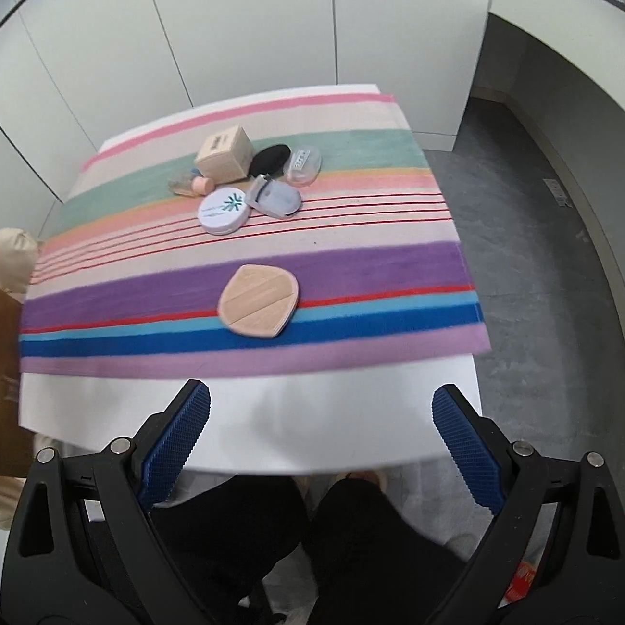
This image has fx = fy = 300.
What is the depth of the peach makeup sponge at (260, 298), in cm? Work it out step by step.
Actual span ~ 6.5 cm
Edges: (239, 334), (278, 268)
Span in pixels = sqrt((278 - 239)**2 + (334 - 268)**2) = 77 px
Depth = focal length * actual span / span in pixels = 300 * 6.5 / 77 = 25.3 cm
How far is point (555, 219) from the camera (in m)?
0.81
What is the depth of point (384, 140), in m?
0.33
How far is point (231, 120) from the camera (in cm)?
37.8
